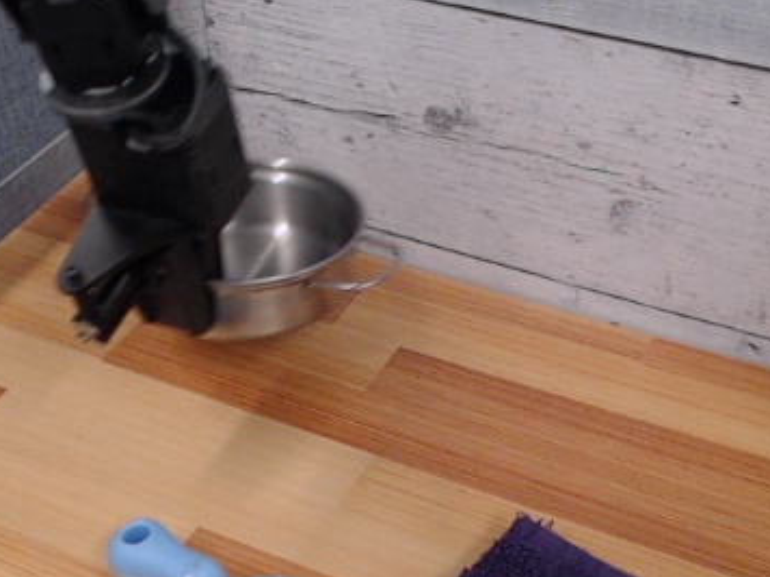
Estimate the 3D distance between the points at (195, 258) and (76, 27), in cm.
11.3
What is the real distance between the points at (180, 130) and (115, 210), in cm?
5.2
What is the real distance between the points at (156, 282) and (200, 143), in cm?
6.5
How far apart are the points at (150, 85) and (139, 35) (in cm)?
1.5
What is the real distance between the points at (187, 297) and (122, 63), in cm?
9.3
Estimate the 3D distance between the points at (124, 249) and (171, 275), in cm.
2.8
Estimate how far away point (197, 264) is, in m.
0.482
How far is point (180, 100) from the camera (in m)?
0.394
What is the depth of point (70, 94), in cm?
39.9
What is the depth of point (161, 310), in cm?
48.2
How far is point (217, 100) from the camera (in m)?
0.403
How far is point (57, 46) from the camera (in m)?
0.386
